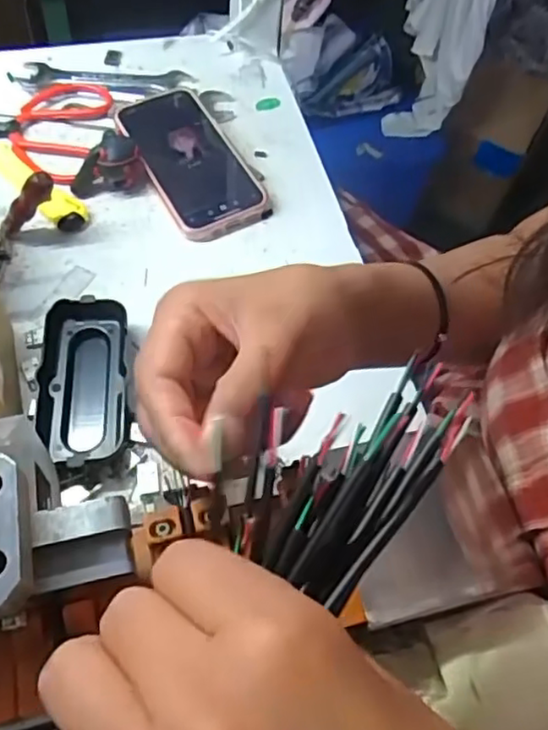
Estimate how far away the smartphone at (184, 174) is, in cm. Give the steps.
Edge pixels: (155, 95), (235, 230)
True size across the view ~ 13.0 cm
Size in the image = sqrt((235 - 155)**2 + (230 - 95)**2) = 157 px
Focal length ~ 640 px
Distance = focal length * true size / size in the image = 640 * 13.0 / 157 = 53.0 cm
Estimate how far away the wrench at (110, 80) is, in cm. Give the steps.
Edge pixels: (7, 74), (196, 82)
True size across the view ~ 17.3 cm
Size in the image = sqrt((196 - 7)**2 + (82 - 74)**2) = 189 px
Distance = focal length * true size / size in the image = 640 * 17.3 / 189 = 58.6 cm
